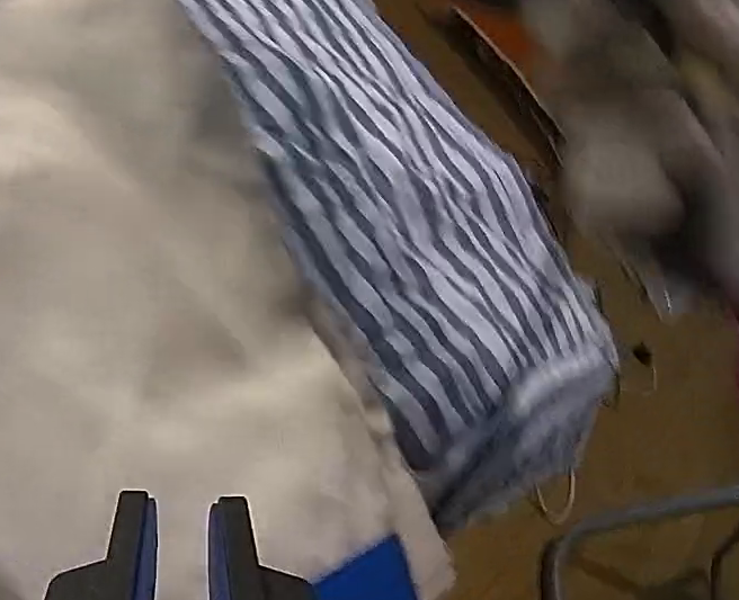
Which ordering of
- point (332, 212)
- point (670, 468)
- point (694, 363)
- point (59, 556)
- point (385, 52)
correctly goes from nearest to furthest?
point (59, 556)
point (332, 212)
point (385, 52)
point (670, 468)
point (694, 363)

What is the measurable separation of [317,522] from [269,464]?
25mm

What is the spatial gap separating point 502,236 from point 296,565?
302mm

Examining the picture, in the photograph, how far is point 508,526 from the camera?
3.116 ft

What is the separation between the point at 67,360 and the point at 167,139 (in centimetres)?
10.8

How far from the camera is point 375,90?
17.27 inches

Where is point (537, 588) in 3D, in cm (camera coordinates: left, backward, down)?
(-26.2, -92.1, 39.9)

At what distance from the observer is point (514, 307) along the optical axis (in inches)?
15.69

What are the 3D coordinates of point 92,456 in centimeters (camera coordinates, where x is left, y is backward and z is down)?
(7.4, -17.3, 4.3)

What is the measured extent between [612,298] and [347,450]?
1.559 metres

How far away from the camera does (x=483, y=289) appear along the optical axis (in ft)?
1.287

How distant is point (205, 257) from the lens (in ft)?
0.781

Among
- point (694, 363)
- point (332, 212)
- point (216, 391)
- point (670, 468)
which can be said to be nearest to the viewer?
point (216, 391)

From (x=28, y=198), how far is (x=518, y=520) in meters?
0.909

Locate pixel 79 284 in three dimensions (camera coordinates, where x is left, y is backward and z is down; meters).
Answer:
(0.088, -0.200, -0.006)

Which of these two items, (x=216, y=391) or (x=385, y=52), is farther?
(x=385, y=52)

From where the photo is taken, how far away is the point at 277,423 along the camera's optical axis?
223 mm

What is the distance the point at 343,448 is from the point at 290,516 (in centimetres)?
3.6

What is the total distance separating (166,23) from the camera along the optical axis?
292 mm

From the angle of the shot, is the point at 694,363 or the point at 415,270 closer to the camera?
the point at 415,270

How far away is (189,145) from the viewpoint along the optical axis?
261 mm

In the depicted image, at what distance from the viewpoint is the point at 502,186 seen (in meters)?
0.464

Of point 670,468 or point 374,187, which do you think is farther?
point 670,468
